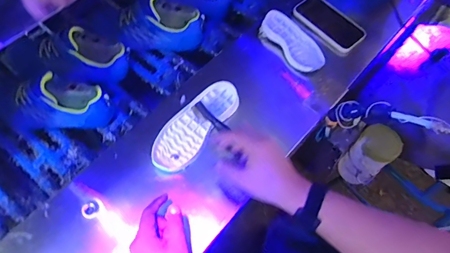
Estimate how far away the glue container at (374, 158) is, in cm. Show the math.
Edges: (342, 179), (395, 131)
True span ≈ 14.0 cm
Span in the image = √((395 − 342)² + (179 − 131)²) = 72 px
Focal length ≈ 360 px
Distance from the camera = focal length × true span ÷ span in the image = 360 × 14.0 ÷ 72 = 70.0 cm
